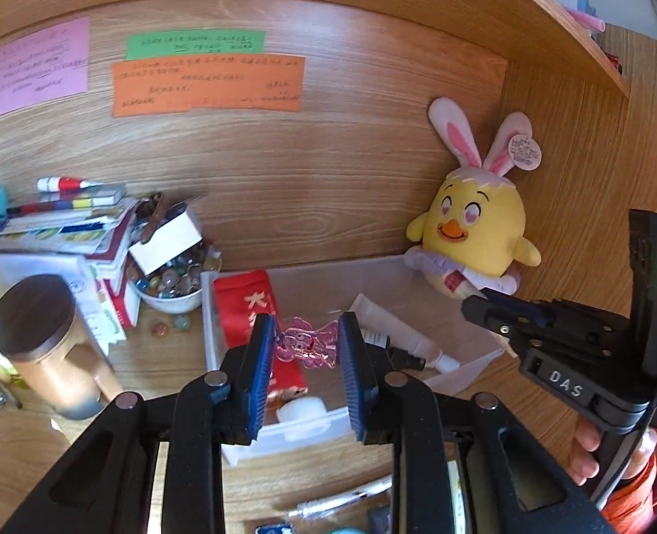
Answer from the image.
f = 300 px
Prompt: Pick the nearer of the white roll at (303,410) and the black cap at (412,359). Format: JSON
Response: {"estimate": "white roll"}

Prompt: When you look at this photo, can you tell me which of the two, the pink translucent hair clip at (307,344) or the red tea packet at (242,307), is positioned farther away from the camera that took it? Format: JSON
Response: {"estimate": "red tea packet"}

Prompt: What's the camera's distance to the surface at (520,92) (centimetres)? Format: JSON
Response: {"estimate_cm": 32.4}

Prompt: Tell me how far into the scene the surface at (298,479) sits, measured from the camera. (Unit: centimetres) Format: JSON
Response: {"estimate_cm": 20.2}

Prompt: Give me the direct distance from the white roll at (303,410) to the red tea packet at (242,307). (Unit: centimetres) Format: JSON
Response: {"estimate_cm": 10.8}

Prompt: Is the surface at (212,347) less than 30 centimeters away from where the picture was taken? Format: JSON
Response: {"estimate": true}

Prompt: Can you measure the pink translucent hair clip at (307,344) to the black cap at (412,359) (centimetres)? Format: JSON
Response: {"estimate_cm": 18.9}

